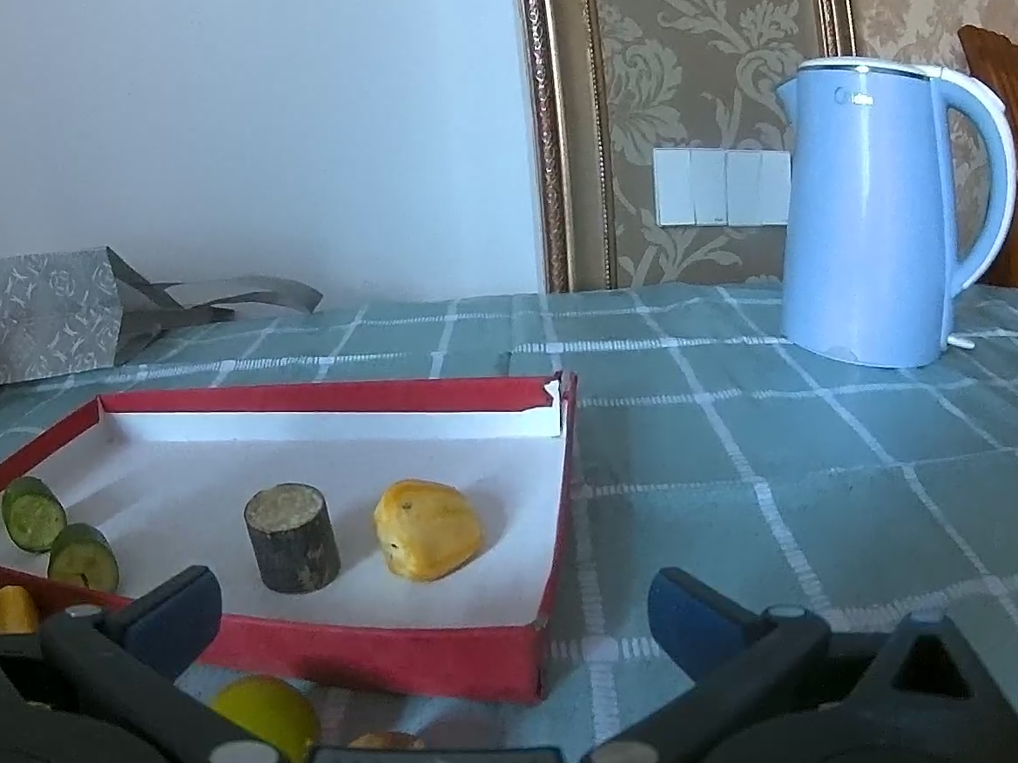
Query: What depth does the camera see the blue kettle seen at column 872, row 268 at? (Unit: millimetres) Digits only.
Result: 394
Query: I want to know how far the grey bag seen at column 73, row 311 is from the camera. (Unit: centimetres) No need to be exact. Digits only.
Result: 56
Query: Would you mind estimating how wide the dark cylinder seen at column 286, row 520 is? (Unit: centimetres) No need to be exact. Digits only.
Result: 3
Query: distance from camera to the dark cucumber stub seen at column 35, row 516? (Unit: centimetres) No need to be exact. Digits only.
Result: 29
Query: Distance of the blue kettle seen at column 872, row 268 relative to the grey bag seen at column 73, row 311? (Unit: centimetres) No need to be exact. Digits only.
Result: 70
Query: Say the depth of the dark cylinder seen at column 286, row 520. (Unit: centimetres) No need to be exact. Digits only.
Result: 25
